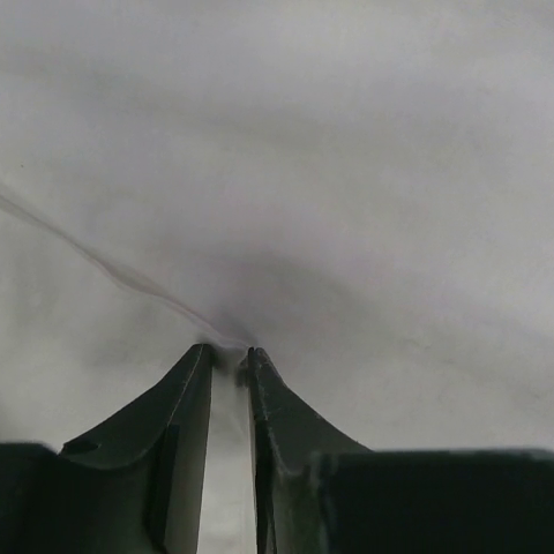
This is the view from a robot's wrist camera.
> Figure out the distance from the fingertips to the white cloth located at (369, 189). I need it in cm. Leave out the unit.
6.8
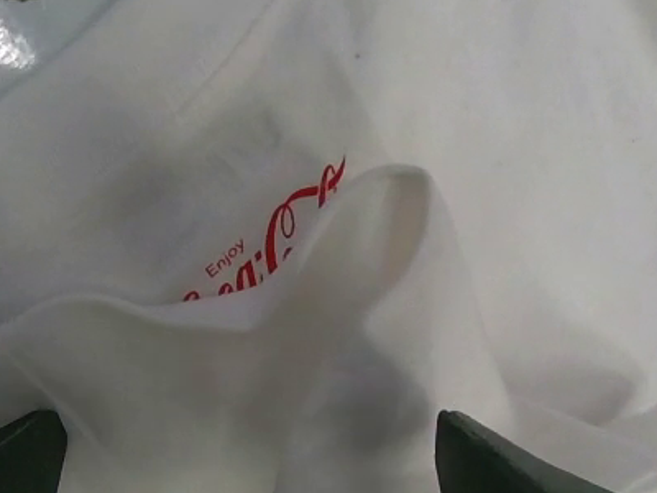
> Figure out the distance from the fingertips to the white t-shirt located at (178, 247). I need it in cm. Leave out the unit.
4.5
